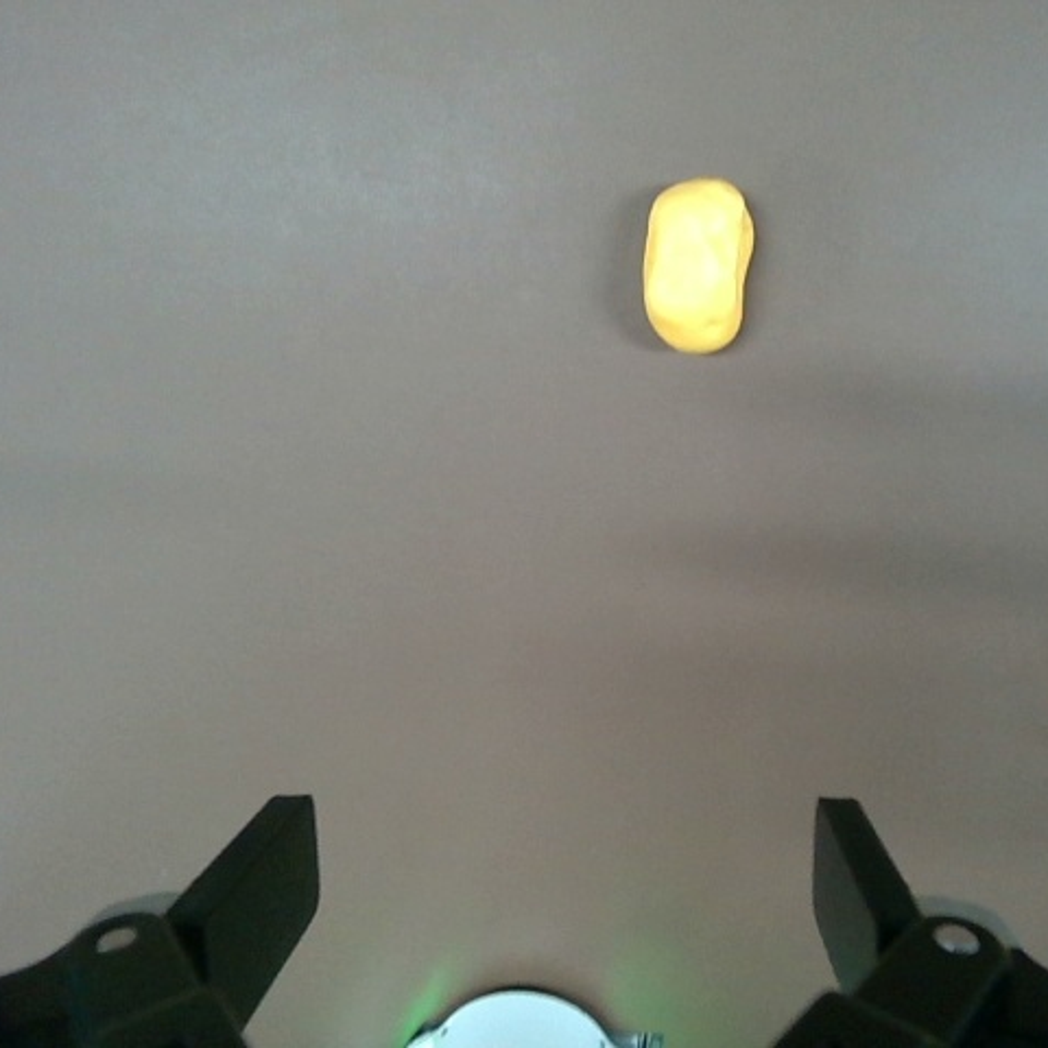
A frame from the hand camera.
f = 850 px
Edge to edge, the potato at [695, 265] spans 6 cm.
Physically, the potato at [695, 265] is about 9 cm in length.
